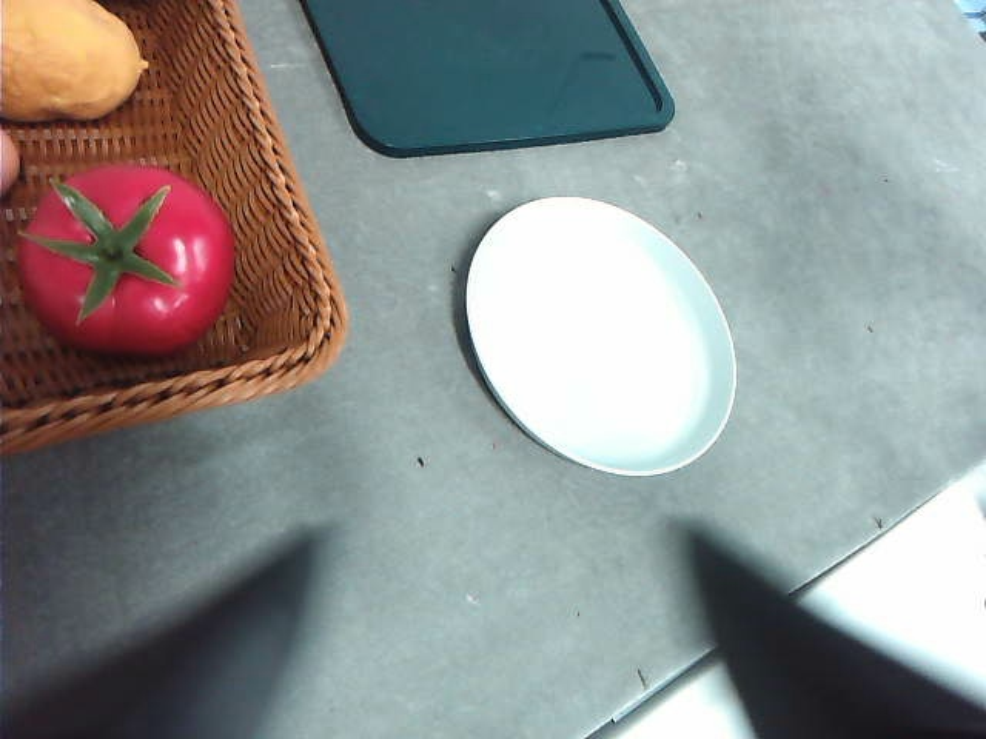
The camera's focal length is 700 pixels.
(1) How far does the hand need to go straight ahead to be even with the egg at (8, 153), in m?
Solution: 0.208 m
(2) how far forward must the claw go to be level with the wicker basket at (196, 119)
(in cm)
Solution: 27.7 cm
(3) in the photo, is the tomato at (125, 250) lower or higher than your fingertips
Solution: higher
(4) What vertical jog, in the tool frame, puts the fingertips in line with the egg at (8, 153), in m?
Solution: up by 0.053 m
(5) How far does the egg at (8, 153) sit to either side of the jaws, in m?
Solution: left by 0.213 m
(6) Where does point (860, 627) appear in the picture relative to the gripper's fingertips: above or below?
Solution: below
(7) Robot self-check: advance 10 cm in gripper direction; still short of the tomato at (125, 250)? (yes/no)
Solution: yes
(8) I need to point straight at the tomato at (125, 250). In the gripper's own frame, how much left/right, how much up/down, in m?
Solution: left by 0.143 m, up by 0.021 m
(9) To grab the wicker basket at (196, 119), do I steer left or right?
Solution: left
